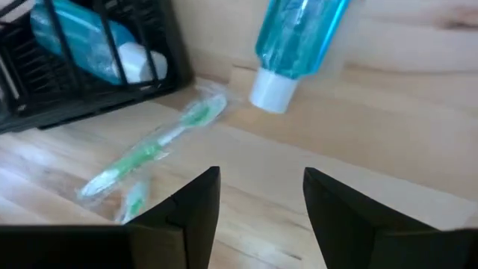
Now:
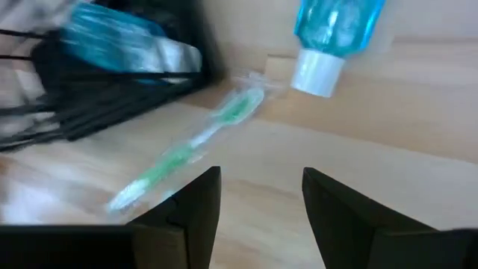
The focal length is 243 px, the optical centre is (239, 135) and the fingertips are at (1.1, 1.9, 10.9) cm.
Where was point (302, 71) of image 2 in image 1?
[258, 89]
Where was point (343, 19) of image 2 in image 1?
[298, 45]
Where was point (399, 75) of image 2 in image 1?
[347, 98]
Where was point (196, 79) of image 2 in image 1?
[164, 84]
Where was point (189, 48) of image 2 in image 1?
[156, 55]
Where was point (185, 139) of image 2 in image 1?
[153, 136]
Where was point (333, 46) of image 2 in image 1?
[288, 68]
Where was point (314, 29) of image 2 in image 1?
[272, 51]
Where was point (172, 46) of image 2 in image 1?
[140, 52]
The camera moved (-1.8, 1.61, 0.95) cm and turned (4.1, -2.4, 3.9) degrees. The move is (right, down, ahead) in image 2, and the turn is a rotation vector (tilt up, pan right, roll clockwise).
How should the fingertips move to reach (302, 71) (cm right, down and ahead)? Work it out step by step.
In image 1: (258, 89)
Lens distortion: small
Corrected for the turn = (258, 89) rotated by (-4.1, 2.4, -3.9) degrees = (265, 105)
Disparity in x = 265 − 302 = -37 px
Pixels from centre = 265 − 239 = 26 px
Depth = (focal length × move right − pixels from centre × move ahead) ÷ disparity = (243 × (-1.8) − 26 × 0.95) ÷ (-37) = (-437.4 − 24.7) ÷ (-37) = -462.1 ÷ (-37) = 12.5 cm
Right of the camera = (x − centre x) × depth ÷ focal length = (302 − 239) × 12.5 ÷ 243 = 3.2 cm
Down from the camera = (y − centre y) × depth ÷ focal length = (71 − 135) × 12.5 ÷ 243 = -3.3 cm
Offset = (right, down, depth) − fingertips = (3.2, -3.3, 12.5) − (1.1, 1.9, 10.9) = (2.1, -5.2, 1.6) cm
Would closing now pinch that exact spot? no
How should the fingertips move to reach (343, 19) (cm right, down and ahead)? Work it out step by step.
In image 1: (298, 45)
Lens distortion: small
Corrected for the turn = (298, 45) rotated by (-4.1, 2.4, -3.9) degrees = (302, 59)
Disparity in x = 302 − 343 = -41 px
Pixels from centre = 302 − 239 = 63 px
Depth = (focal length × move right − pixels from centre × move ahead) ÷ disparity = (243 × (-1.8) − 63 × 0.95) ÷ (-41) = (-437.4 − 59.85) ÷ (-41) = -497.25 ÷ (-41) = 12.1 cm
Right of the camera = (x − centre x) × depth ÷ focal length = (343 − 239) × 12.1 ÷ 243 = 5.2 cm
Down from the camera = (y − centre y) × depth ÷ focal length = (19 − 135) × 12.1 ÷ 243 = -5.8 cm
Offset = (right, down, depth) − fingertips = (5.2, -5.8, 12.1) − (1.1, 1.9, 10.9) = (4.1, -7.7, 1.2) cm
Would closing now pinch that exact spot? no
